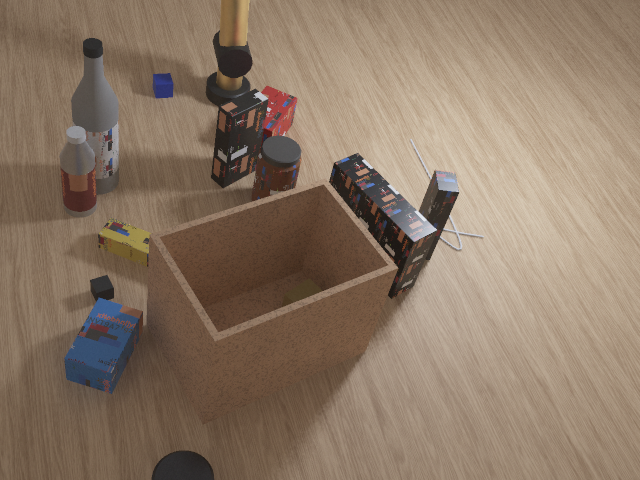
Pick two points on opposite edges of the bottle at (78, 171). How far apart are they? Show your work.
Real size ≈ 5.5 cm
Opposite edges: (61, 173), (95, 170)
Size in the image = sqrt((95 - 61)^2 + (173 - 170)^2) = 34 px
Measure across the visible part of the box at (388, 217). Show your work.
Real size ≈ 23.7 cm
Opposite edges: (356, 154), (418, 274)
Size in the image = sqrt((418 - 356)^2 + (274 - 154)^2) = 135 px
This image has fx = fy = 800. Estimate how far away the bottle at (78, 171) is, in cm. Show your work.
Depth = focal length * real size / size in the image = 800 * 5.5 / 34 = 129.4 cm
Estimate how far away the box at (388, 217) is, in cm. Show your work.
Depth = focal length * real size / size in the image = 800 * 23.7 / 135 = 140.4 cm
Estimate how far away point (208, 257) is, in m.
1.231
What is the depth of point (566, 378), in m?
1.370
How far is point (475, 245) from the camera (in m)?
1.543
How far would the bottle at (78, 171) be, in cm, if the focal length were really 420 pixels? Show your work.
Depth = focal length * real size / size in the image = 420 * 5.5 / 34 = 67.9 cm
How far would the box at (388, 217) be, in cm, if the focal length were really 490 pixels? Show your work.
Depth = focal length * real size / size in the image = 490 * 23.7 / 135 = 86.0 cm
